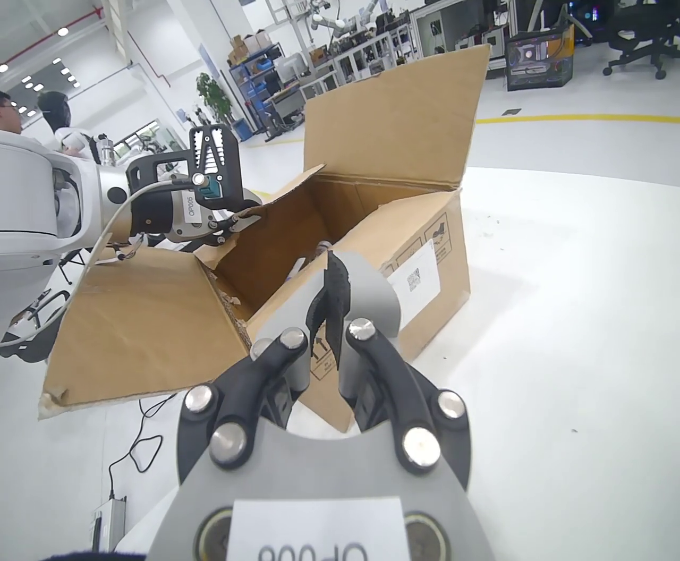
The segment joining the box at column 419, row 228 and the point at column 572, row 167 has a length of 1.69 m.
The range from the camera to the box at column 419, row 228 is 0.23 m.
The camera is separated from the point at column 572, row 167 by 1.26 m.
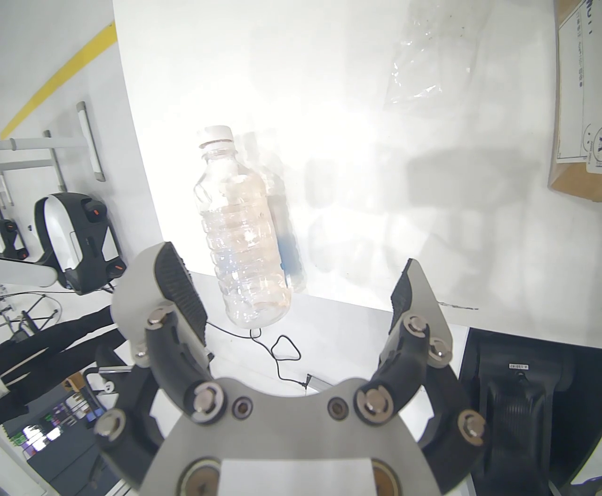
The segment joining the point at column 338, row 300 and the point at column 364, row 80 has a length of 0.19 m.
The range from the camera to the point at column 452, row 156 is 0.15 m.
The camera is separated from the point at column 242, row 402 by 0.06 m.
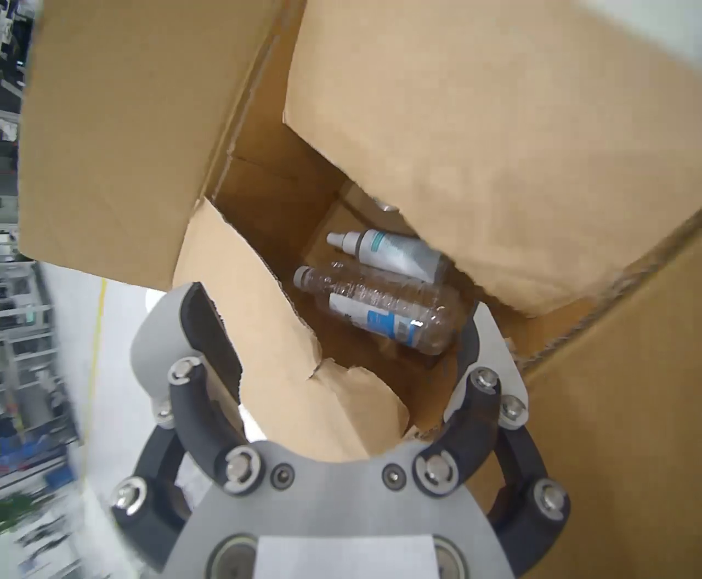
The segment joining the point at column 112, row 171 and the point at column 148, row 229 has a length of 0.05 m.
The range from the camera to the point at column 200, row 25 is 0.16 m.
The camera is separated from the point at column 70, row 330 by 3.07 m.
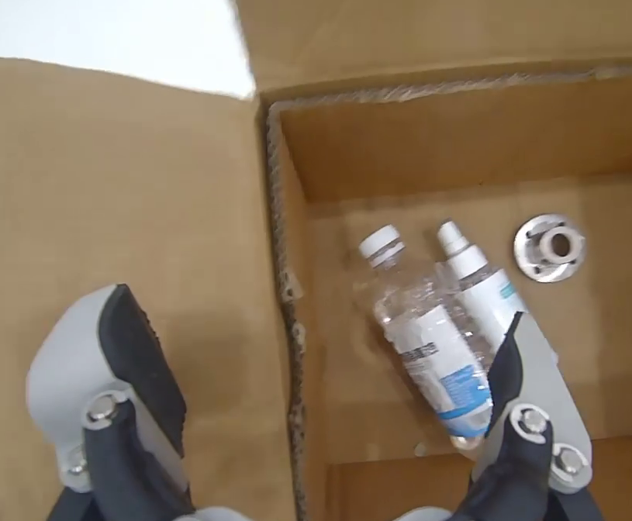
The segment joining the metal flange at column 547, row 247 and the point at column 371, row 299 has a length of 0.15 m.
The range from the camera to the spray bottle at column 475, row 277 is 0.28 m.
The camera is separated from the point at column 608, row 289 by 0.30 m.
